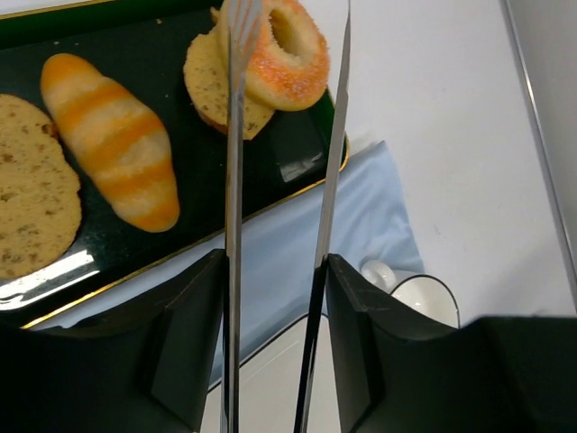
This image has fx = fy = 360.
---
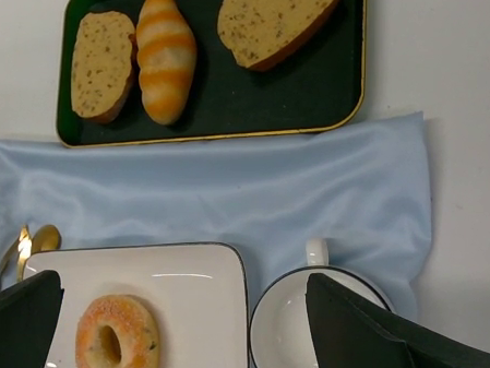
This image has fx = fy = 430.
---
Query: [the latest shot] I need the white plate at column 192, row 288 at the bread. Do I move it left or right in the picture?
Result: Left
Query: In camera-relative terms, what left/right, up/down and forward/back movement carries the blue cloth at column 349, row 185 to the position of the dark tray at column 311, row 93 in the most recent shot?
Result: 2.1 cm left / 8.2 cm up / 3.2 cm forward
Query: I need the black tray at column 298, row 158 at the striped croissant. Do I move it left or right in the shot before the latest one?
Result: Left
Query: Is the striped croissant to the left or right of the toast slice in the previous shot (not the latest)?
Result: Left
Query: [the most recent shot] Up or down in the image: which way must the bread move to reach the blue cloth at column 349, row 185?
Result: Down
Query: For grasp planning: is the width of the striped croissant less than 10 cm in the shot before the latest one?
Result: Yes
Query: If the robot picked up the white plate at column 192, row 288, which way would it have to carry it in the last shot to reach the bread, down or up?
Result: Up
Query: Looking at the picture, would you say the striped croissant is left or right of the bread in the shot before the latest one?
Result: Left
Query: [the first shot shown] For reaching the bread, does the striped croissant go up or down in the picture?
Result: Up
